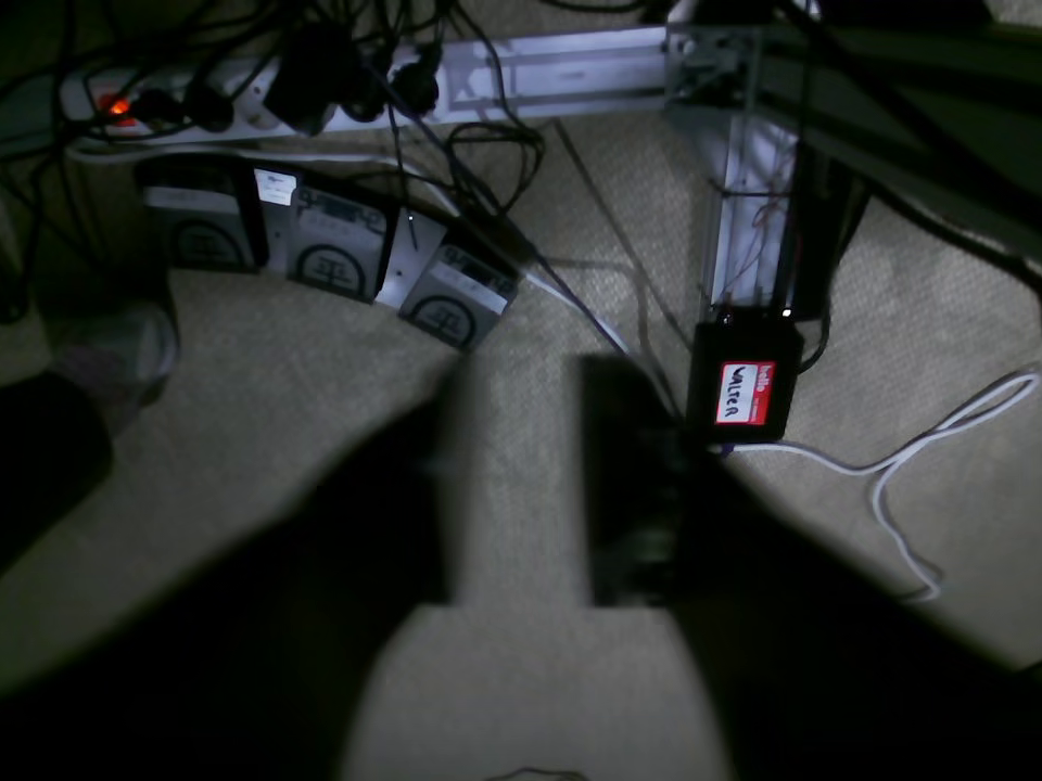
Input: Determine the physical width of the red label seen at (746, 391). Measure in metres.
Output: ~0.056m.
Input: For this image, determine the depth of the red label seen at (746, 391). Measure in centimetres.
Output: ~60.1cm.
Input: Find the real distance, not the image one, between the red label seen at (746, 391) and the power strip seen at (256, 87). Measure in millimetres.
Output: ~512mm.
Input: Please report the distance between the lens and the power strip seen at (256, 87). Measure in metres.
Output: ~0.454m.
